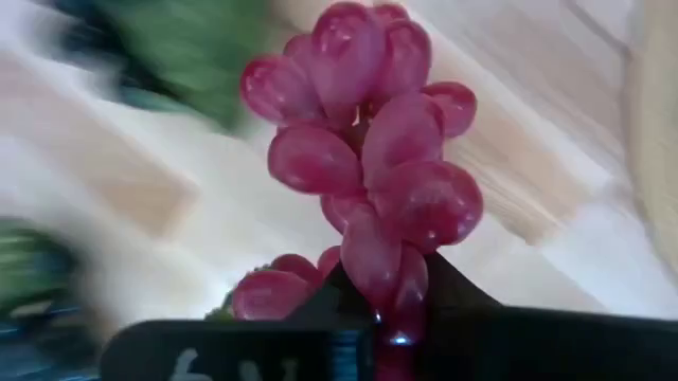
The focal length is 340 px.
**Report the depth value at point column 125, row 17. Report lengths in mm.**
109

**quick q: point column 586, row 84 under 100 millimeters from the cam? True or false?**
False.

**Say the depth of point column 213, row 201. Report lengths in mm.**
184

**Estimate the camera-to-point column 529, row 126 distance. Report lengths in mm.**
140

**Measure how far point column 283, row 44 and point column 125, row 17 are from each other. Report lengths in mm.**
59

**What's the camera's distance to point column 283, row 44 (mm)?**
148

